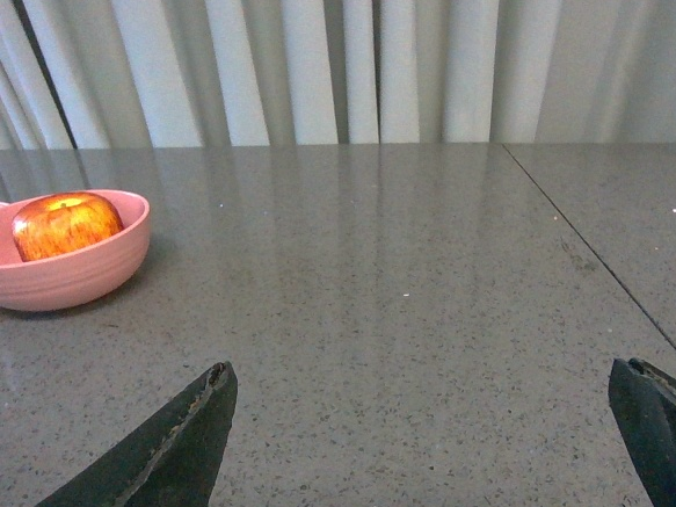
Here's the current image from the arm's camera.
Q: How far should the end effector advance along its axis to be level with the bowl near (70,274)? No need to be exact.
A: ~175 millimetres.
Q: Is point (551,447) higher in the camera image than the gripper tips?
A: No.
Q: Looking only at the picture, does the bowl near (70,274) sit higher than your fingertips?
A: Yes.
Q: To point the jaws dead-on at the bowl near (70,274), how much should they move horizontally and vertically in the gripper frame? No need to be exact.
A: Left 201 millimetres; down 80 millimetres.
